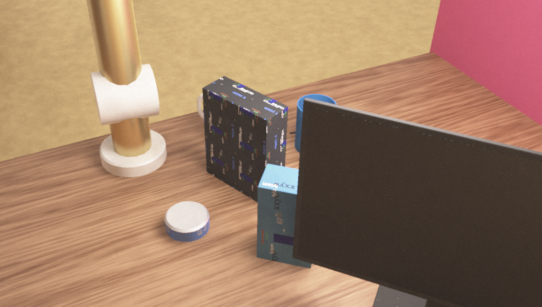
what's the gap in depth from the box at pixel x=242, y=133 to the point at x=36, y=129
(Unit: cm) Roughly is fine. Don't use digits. One hundred fifty-six centimetres.
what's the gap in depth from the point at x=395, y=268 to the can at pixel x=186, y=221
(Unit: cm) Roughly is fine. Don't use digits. Nineteen centimetres.
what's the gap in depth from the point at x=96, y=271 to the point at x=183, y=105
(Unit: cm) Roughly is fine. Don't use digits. One hundred eighty-two centimetres.
